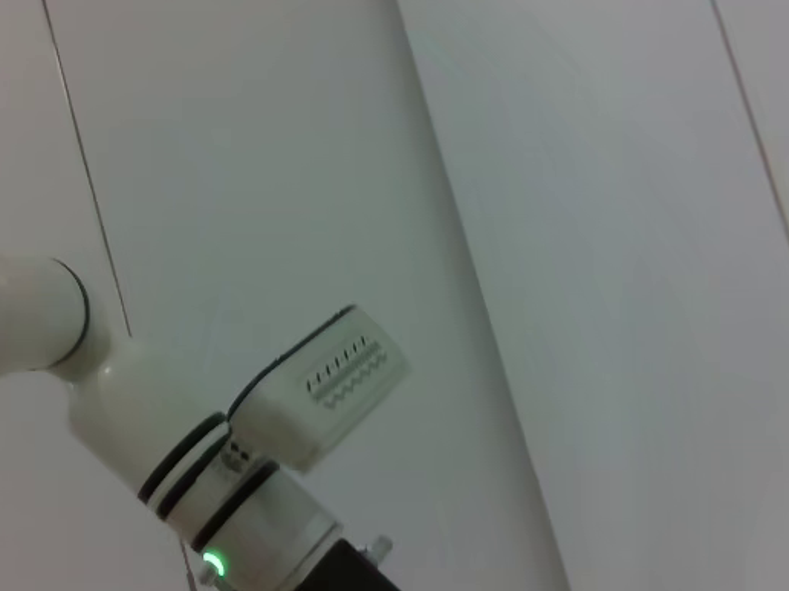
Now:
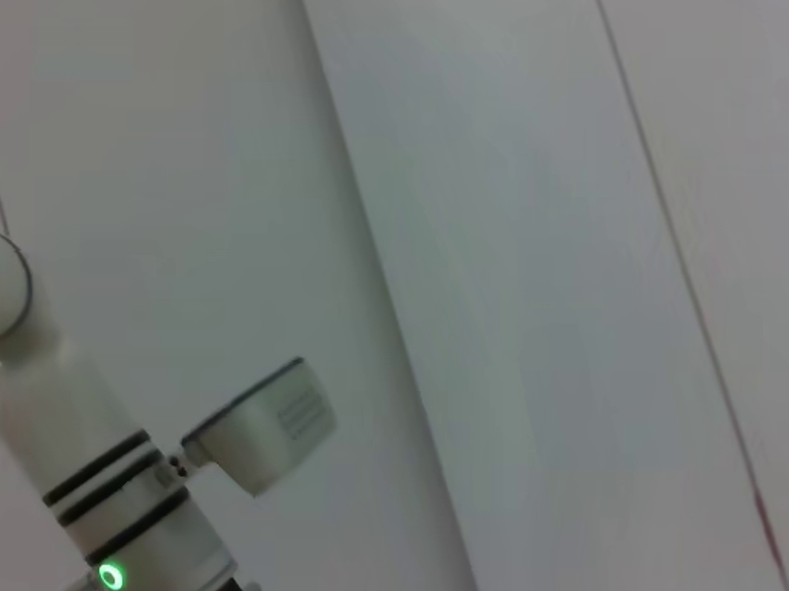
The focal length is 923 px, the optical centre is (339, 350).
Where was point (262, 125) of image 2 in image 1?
[356, 116]
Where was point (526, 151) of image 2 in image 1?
[633, 143]
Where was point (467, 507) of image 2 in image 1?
[561, 509]
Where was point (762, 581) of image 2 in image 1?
out of view
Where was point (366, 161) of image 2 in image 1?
[461, 151]
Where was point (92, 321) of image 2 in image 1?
[186, 313]
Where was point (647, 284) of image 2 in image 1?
[763, 286]
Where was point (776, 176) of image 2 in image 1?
out of view
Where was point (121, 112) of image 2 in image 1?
[217, 104]
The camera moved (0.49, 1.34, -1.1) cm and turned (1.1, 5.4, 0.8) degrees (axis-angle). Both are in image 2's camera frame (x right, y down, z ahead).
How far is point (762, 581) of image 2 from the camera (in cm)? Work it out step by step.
Match in image 1: out of view, so can't triangulate
Depth ~ 65.4 cm
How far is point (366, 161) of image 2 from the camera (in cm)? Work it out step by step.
Match in image 1: (461, 151)
Lens distortion: small
With the camera's turn undone = (461, 151) rotated by (-1.1, -5.4, -0.8) degrees = (370, 170)
Shift in y = 170 - 161 = 9 px, too small to triangulate
Depth ~ 105.0 cm
